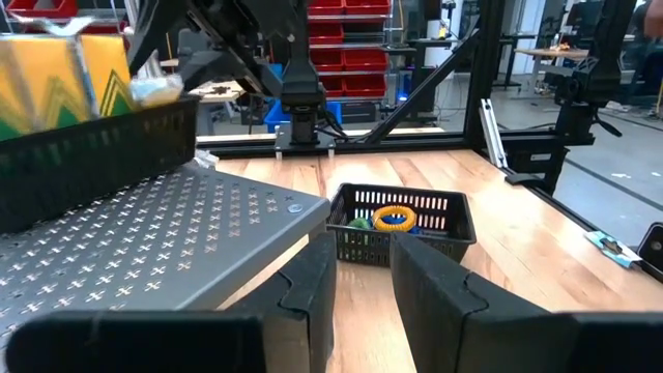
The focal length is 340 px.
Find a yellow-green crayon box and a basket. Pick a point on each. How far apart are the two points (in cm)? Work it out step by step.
Yellow-green crayon box: pixel (45, 103), depth ≈ 19.8 cm
Basket: pixel (67, 165), depth ≈ 21.1 cm
Difference across the image ≈ 3.6 cm
Depth difference = 21.1 − 19.8 = 1.3 cm
Total distance = √(difference across the image² + depth difference²) = √(3.6² + 1.3²) = 3.8 cm
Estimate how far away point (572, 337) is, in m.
0.04
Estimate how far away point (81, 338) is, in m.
0.04
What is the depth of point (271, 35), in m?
0.28
